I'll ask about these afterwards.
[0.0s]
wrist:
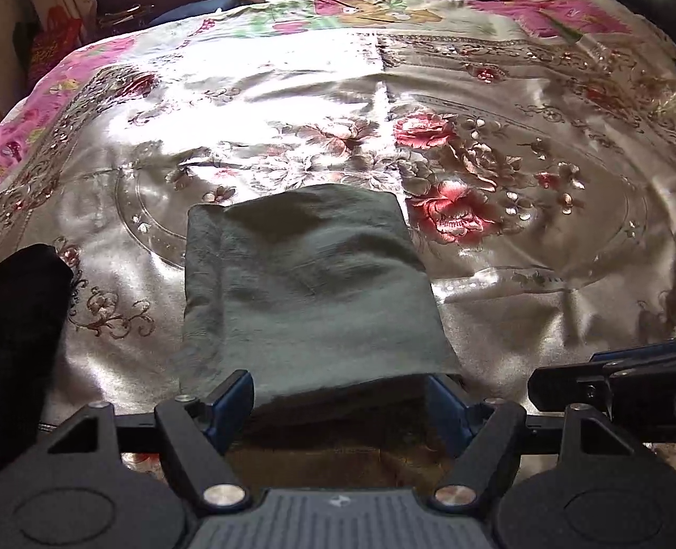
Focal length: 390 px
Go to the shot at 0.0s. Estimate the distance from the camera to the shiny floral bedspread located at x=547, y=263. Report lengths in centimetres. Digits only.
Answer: 37.2
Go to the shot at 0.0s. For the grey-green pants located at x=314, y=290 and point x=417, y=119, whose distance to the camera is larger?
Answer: point x=417, y=119
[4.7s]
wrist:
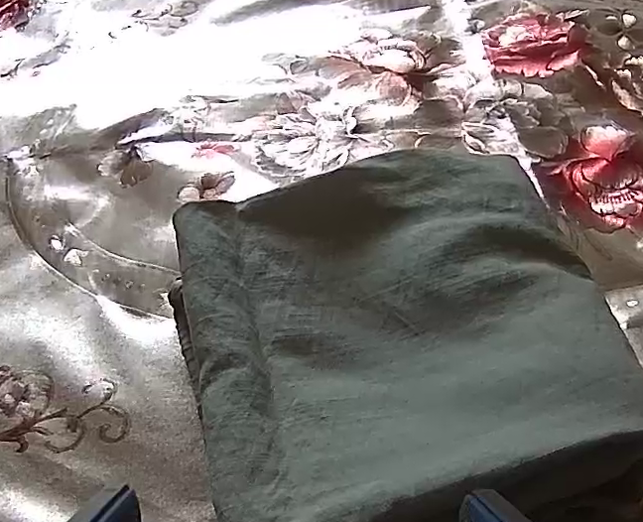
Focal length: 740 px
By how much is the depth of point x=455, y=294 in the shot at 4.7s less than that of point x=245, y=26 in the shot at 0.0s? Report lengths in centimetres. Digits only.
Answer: 56.0
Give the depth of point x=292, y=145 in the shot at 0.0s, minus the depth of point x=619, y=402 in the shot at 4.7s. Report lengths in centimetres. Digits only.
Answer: 22.8
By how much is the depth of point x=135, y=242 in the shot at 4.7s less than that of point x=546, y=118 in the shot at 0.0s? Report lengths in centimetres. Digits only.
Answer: 12.2
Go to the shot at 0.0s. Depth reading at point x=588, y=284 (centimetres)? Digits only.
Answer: 35.4
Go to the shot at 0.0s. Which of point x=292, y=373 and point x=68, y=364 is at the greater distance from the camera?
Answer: point x=68, y=364
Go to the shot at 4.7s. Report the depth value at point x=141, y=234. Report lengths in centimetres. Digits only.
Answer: 46.6
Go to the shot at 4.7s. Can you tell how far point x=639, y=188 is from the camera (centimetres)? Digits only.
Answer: 44.2
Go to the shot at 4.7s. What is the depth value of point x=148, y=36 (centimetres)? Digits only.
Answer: 65.2
